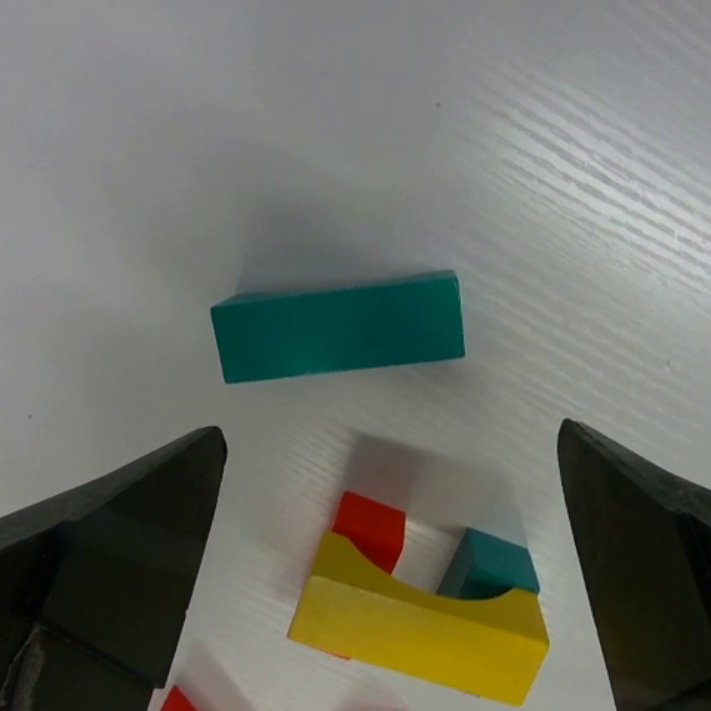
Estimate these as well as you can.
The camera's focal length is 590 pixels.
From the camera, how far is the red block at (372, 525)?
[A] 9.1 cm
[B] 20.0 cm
B
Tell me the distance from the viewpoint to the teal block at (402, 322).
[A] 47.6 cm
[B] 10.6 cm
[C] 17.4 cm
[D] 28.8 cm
C
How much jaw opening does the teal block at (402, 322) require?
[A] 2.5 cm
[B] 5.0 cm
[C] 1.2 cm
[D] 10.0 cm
A
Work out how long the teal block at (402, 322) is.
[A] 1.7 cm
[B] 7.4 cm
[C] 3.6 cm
B
